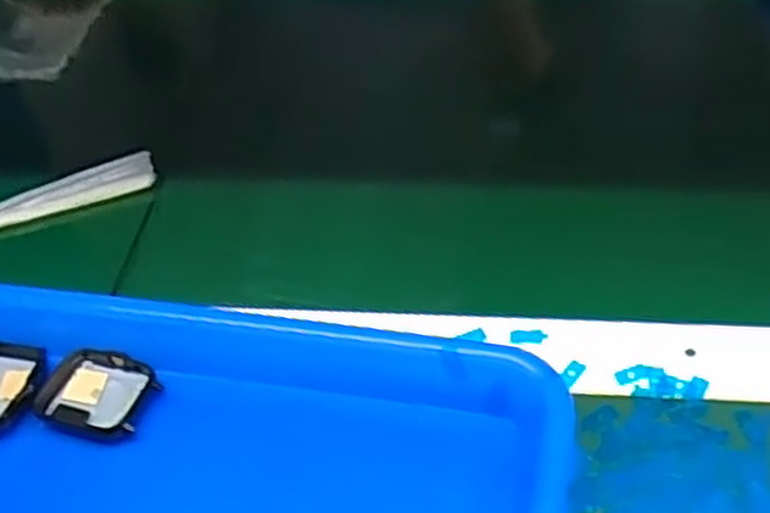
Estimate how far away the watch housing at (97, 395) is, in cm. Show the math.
Edges: (49, 377), (135, 431)
Physical size ≈ 4.3 cm
Size in the image = √((135 - 49)² + (431 - 377)²) = 102 px
Focal length ≈ 870 px
Depth = focal length × physical size / size in the image = 870 × 4.3 / 102 = 36.7 cm
